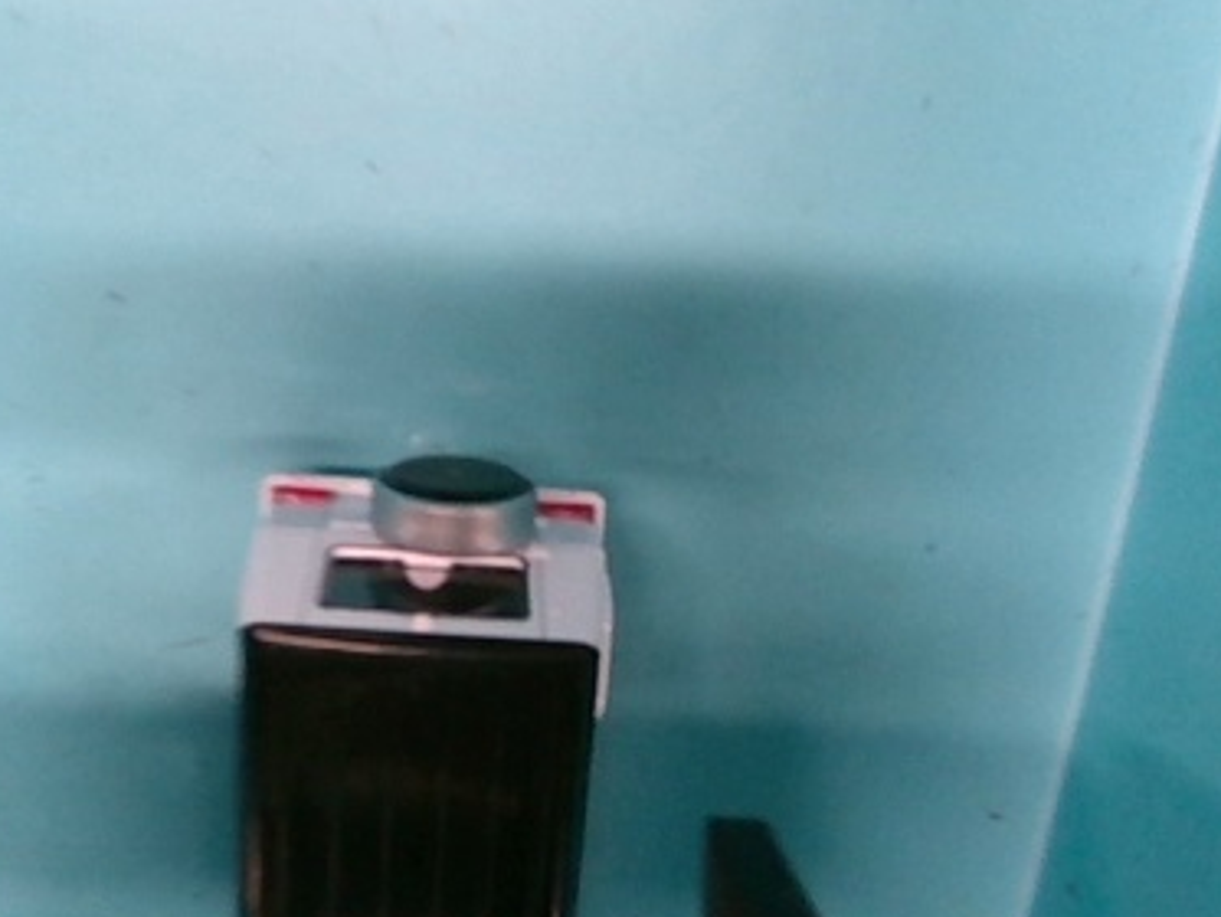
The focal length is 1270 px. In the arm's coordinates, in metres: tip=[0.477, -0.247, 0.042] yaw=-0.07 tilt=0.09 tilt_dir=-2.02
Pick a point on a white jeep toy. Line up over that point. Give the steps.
White jeep toy: at (417, 862)
Where the gripper would land: (353, 852)
Offset right in the picture ≈ 0.008 m
Offset up in the picture ≈ 0.001 m
Picture right, in the arm's axes = (cos(yaw), sin(yaw)) = (cos(-0.07), sin(-0.07)) = (0.998, -0.070)
Picture up, in the arm's axes = (-sin(yaw), cos(yaw)) = (0.070, 0.998)
Move = offset right · picture right + offset up · picture up = 0.008 · (0.998, -0.070) + 0.001 · (0.070, 0.998) = (0.008, 0.000) m
Goal = tip + move = (0.477, -0.247) + (0.008, 0.000) = (0.485, -0.247) m
Distance to move = √(0.008² + 0.000²) = 0.008 m
Lined up before the move (within 0.02 m)? 0.008 < 0.02, so yes
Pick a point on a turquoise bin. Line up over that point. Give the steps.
Turquoise bin: at (459, 93)
Where the gripper would land: (353, 852)
Offset right in the picture ≈ 0.014 m
Offset up in the picture ≈ 0.096 m
Picture right, in the arm's axes = (cos(yaw), sin(yaw)) = (cos(-0.07), sin(-0.07)) = (0.998, -0.070)
Picture up, in the arm's axes = (-sin(yaw), cos(yaw)) = (0.070, 0.998)
Move = offset right · picture right + offset up · picture up = 0.014 · (0.998, -0.070) + 0.096 · (0.070, 0.998) = (0.021, 0.095) m
Goal = tip + move = (0.477, -0.247) + (0.021, 0.095) = (0.498, -0.152) m
Distance to move = √(0.021² + 0.095²) = 0.097 m
Lined up before the move (within 0.02 m)? 0.097 ≥ 0.02, so no
